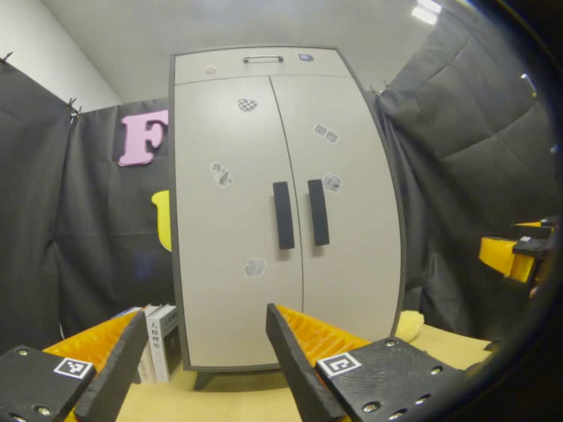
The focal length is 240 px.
What is the depth separation between the spot at (352, 289) and the spot at (151, 159), the farther of the two? -> 49.4 cm.
Figure out whether the spot at (79, 156) or the spot at (102, 78) is nearer the camera. -> The spot at (79, 156).
How far from the spot at (102, 78) is the spot at (151, 159)? -> 192.3 cm.
depth from camera for the spot at (227, 199) -> 49.6 cm.
What's the z-distance of the spot at (186, 177) from the camera? -> 48.9 cm.
Depth of the spot at (261, 237) from the viewer? -> 49.4 cm.
Based on this photo, what's the distance between the spot at (227, 199) and the spot at (261, 237)? -> 11.7 cm.
